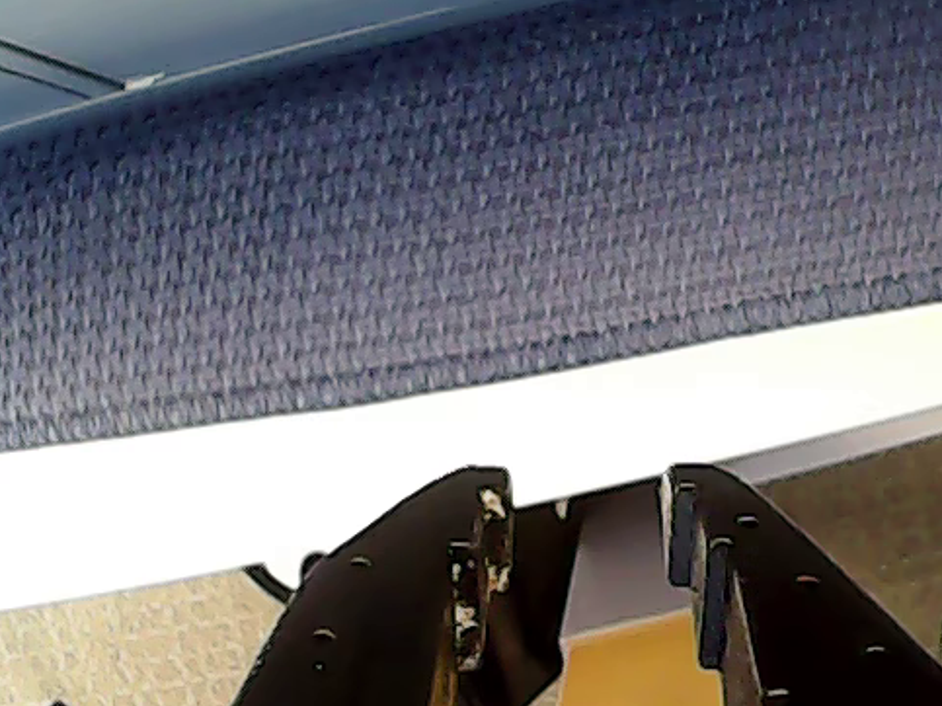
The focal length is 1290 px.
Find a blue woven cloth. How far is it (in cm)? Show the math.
Pixel: (570, 188)
Edge pixels: (456, 31), (516, 373)
Apparent size = √((516 - 456)² + (373 - 31)²) = 347 px
Physical size ≈ 7.9 cm
Depth = focal length × physical size / apparent size = 1290 × 7.9 / 347 = 29.4 cm
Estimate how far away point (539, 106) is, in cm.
28.9
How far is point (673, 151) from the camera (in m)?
0.29
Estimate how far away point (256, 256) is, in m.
0.30
